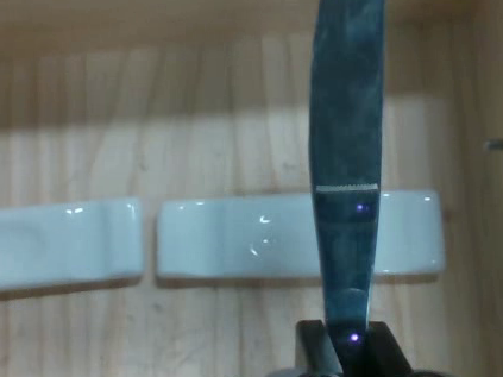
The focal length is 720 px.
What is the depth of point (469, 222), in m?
0.289
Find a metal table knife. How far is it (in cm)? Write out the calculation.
Location: (347, 125)
Edges: (309, 155), (381, 157)
Size in the image = √((381 − 309)² + (157 − 155)²) = 72 px
Actual size ≈ 1.7 cm
Distance from the camera = focal length × actual size ÷ size in the image = 720 × 1.7 ÷ 72 = 17.0 cm
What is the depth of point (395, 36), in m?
0.309
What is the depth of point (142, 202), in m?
0.307
